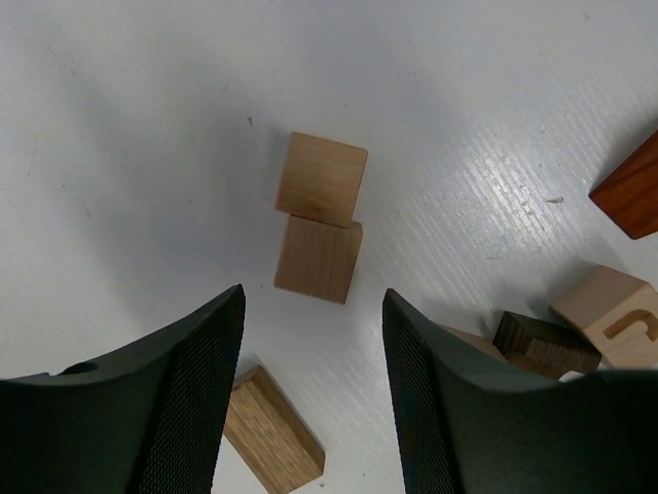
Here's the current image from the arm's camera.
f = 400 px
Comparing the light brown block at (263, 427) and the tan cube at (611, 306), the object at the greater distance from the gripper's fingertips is the tan cube.
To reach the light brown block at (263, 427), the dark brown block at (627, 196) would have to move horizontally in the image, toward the left.
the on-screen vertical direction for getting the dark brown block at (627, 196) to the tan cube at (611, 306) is down
